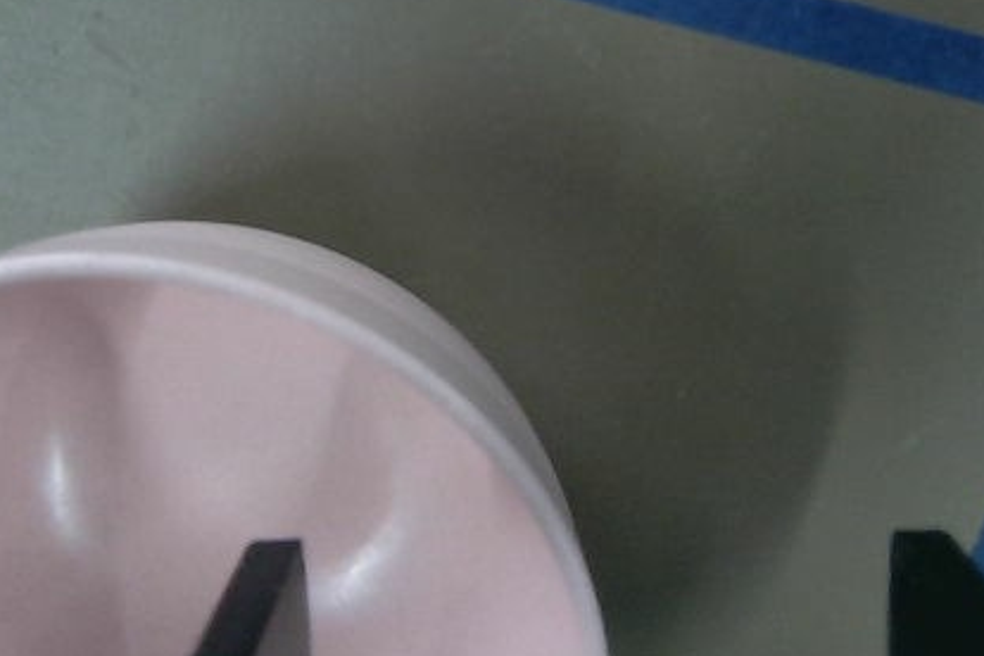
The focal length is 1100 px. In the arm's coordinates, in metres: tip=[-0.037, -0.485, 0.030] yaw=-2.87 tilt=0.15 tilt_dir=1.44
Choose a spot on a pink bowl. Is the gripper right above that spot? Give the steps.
Pink bowl: pixel (17, 469)
Where the gripper would land: (593, 574)
Error right in the picture: about -0.096 m
Error up in the picture: about 0.005 m
Picture right, in the arm's axes = (cos(yaw), sin(yaw)) = (cos(-2.87), sin(-2.87)) = (-0.963, -0.268)
Picture up, in the arm's axes = (-sin(yaw), cos(yaw)) = (0.268, -0.963)
Move = error right * picture right + error up * picture up = -0.096 * (-0.963, -0.268) + 0.005 * (0.268, -0.963) = (0.094, 0.021) m
New position = tip + move = (-0.037, -0.485) + (0.094, 0.021) = (0.057, -0.464) m
Length of the move = sqrt(0.094^2 + 0.021^2) = 0.096 m
Lined up (within 0.02 m)? 0.096 >= 0.02, so no
